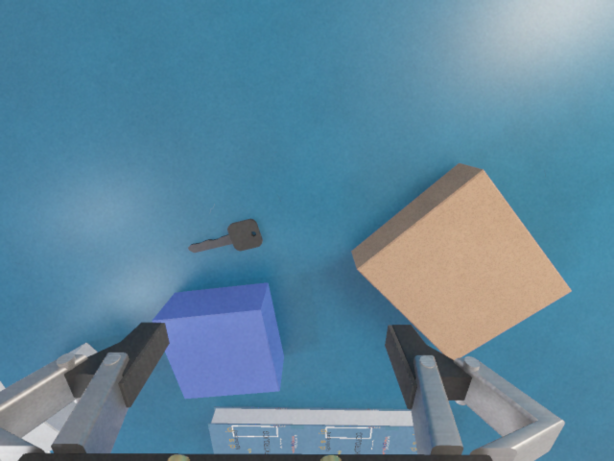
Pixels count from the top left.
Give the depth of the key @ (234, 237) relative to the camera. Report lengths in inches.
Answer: Depth: 7.5 inches.
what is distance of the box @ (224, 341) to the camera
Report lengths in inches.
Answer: Looks like 7.3 inches.
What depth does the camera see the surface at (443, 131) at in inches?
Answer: Depth: 6.6 inches.
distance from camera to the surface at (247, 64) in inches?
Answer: 6.1 inches.
